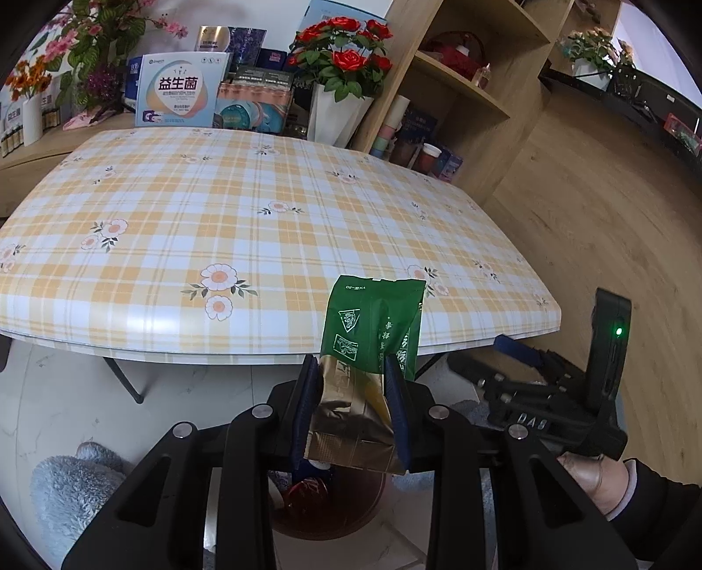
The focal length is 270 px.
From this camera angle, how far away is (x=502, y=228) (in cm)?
84.6

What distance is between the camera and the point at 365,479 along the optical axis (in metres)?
0.423

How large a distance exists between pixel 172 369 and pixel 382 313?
0.703m

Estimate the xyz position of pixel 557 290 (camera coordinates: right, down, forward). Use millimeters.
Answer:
(630, -3, 640)

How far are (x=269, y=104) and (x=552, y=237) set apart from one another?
2.935 feet

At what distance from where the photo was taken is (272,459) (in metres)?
0.061

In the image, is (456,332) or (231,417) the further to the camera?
(231,417)

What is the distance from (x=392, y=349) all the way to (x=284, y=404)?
5.5 centimetres

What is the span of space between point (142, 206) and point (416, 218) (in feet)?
1.569

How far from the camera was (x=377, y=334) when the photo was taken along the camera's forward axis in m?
0.120

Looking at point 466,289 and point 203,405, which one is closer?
point 466,289

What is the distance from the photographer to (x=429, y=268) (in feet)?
1.320

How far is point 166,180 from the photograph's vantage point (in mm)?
325

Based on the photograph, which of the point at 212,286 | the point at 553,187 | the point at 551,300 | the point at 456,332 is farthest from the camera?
the point at 553,187

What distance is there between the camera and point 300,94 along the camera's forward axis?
717 millimetres

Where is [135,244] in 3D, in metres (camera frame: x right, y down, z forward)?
(-0.243, -0.053, 0.233)

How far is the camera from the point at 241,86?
48.2 centimetres
